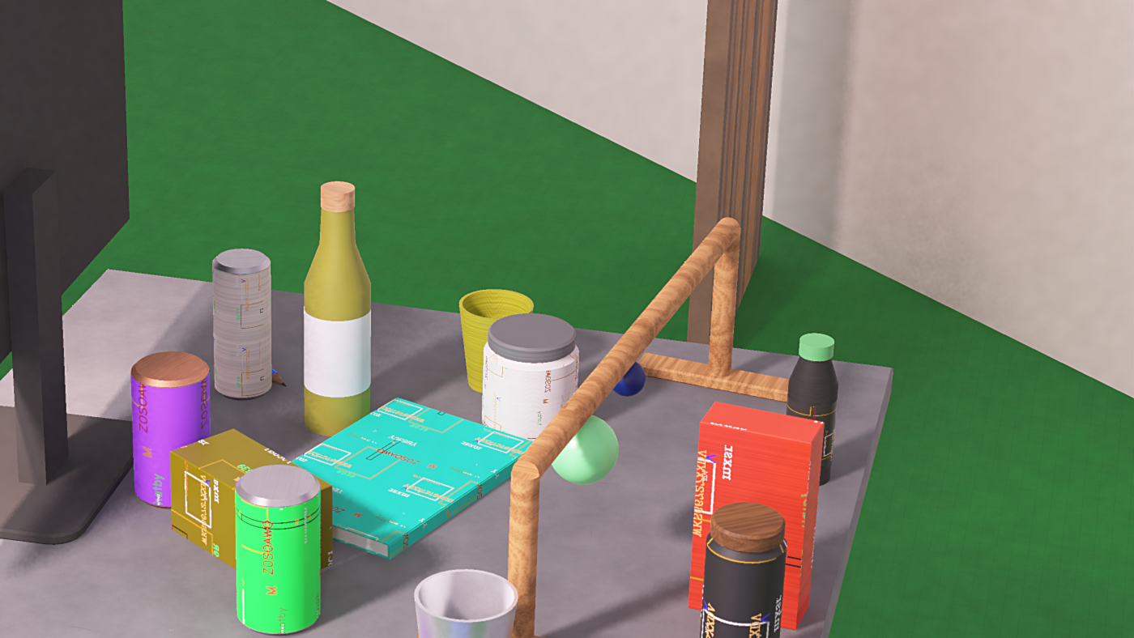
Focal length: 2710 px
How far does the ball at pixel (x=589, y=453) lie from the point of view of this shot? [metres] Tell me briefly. 2.16 meters or so.
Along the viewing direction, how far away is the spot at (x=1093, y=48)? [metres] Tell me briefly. Roughly 4.46 meters from the viewpoint.
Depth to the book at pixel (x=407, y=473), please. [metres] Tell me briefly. Close to 2.37 meters.
